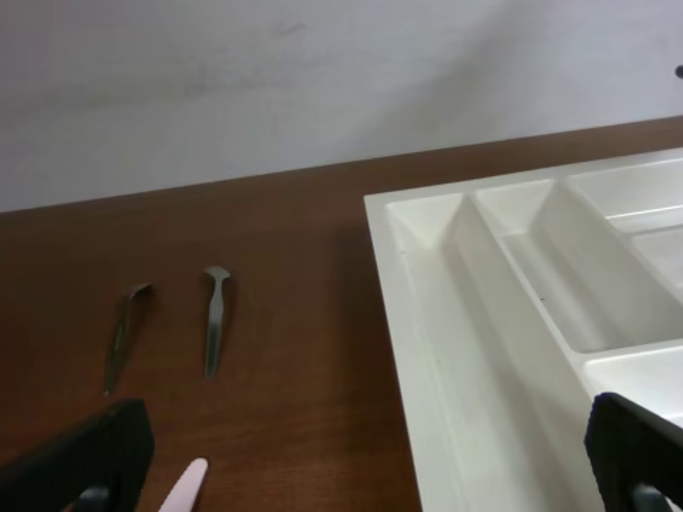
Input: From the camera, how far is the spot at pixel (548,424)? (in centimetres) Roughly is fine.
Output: 26 cm.
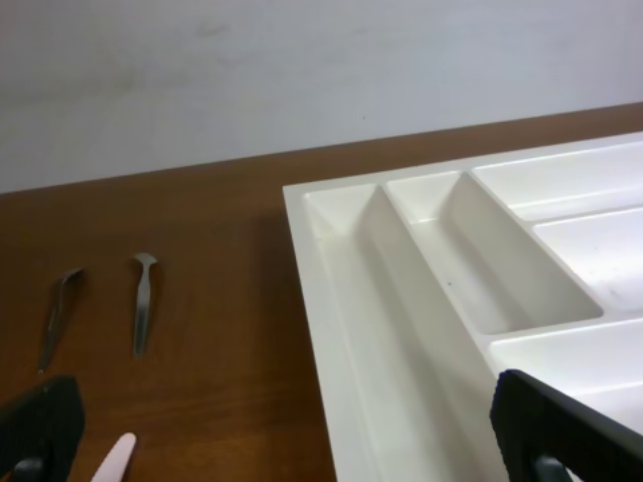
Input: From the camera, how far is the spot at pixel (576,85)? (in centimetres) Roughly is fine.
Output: 62 cm.
